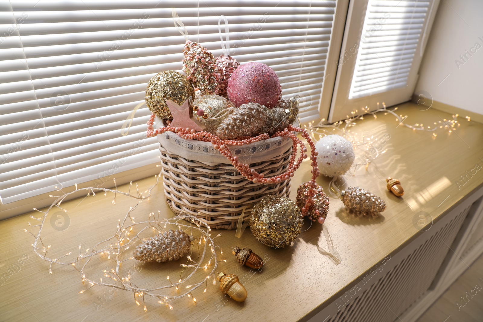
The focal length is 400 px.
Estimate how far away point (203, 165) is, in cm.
61.3
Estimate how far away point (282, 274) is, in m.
0.612
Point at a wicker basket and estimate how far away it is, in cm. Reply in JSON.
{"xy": [219, 178], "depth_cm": 62.3}
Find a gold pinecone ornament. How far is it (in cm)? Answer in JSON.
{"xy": [164, 247], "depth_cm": 60.3}
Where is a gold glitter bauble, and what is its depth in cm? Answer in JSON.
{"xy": [276, 221], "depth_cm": 59.9}
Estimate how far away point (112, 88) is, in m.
0.728
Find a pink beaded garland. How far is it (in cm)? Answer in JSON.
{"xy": [251, 140], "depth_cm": 59.2}
